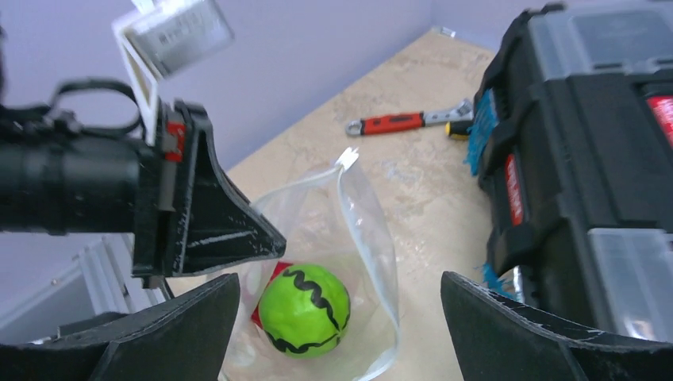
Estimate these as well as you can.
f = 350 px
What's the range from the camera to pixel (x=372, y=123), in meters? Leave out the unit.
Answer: 0.589
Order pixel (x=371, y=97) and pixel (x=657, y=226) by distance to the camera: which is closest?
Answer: pixel (x=657, y=226)
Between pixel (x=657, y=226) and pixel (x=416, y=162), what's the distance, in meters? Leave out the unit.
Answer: 0.351
